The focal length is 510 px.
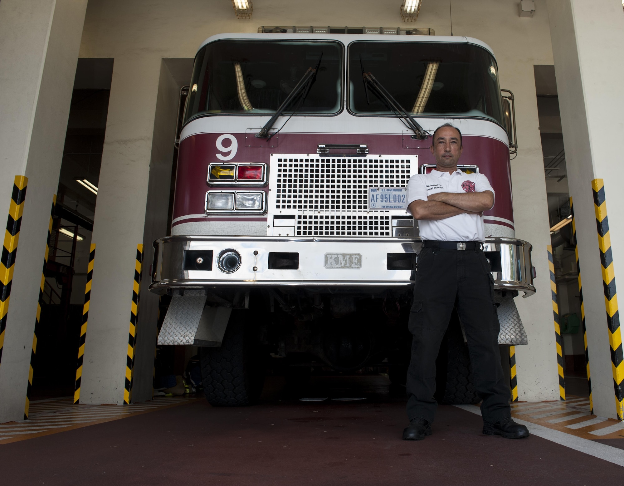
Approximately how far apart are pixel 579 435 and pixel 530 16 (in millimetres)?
6162

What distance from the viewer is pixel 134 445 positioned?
2750mm

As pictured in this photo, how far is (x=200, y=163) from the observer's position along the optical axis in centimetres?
381

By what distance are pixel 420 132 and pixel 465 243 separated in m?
1.17

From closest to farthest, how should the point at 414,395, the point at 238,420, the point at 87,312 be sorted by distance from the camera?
the point at 414,395
the point at 238,420
the point at 87,312

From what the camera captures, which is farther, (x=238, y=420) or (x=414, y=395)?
(x=238, y=420)

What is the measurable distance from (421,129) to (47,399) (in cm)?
604

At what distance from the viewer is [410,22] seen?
7.12 metres

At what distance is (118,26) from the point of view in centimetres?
707

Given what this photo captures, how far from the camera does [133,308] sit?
616 cm

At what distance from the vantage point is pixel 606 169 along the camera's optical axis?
13.5 feet

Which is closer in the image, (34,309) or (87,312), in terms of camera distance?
(34,309)

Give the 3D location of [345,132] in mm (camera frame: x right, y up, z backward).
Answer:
(259, 845, -3906)

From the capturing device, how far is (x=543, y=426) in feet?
11.1

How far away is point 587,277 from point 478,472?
9.29 ft

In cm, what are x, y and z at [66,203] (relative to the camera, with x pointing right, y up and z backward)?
(-944, 152, -1962)

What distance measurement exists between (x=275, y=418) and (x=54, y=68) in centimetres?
363

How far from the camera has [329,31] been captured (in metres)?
4.55

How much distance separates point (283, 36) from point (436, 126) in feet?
4.99

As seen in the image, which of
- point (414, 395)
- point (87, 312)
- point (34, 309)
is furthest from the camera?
point (87, 312)

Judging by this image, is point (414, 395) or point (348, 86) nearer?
point (414, 395)

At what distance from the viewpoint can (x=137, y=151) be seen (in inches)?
260

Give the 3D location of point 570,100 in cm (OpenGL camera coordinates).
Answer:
(230, 127, -454)
